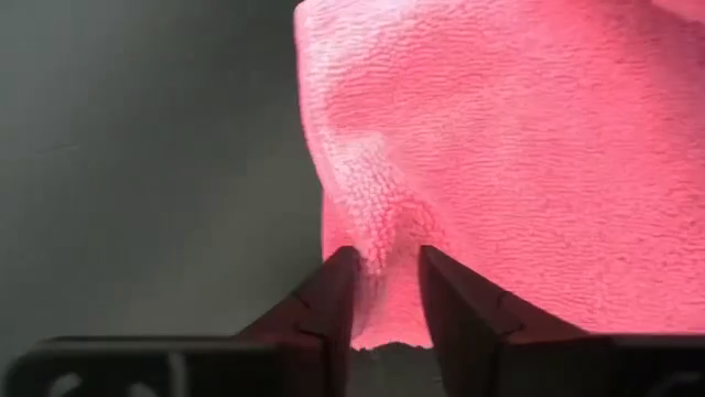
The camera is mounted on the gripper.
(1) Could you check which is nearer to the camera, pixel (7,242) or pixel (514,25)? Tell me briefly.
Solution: That would be pixel (514,25).
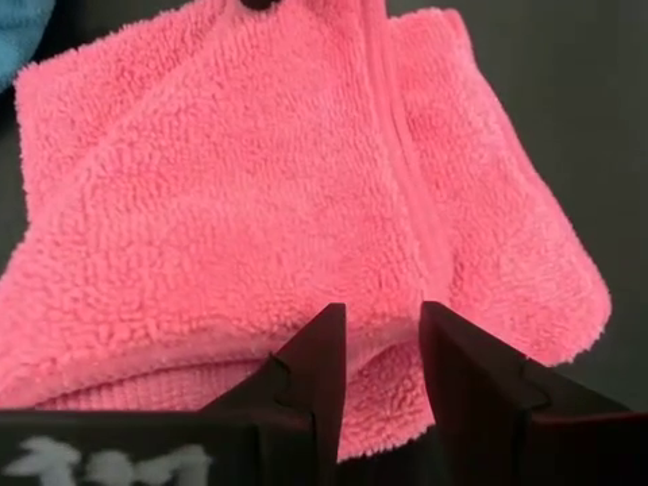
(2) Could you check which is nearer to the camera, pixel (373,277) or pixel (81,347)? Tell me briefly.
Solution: That would be pixel (81,347).
